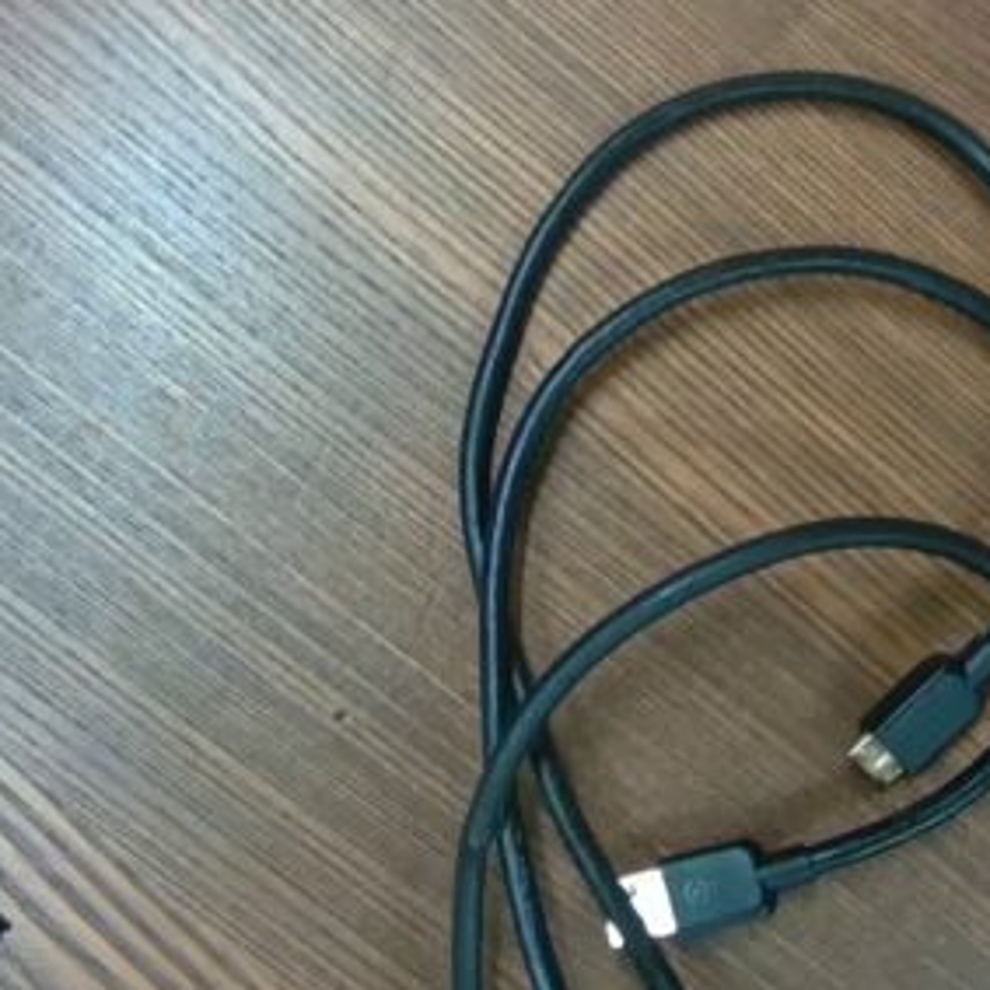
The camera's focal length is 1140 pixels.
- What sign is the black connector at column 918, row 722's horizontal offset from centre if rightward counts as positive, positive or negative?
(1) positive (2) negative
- 1
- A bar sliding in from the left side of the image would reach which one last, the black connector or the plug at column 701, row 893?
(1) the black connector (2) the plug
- 1
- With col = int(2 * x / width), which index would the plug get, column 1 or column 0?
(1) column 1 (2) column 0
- 1
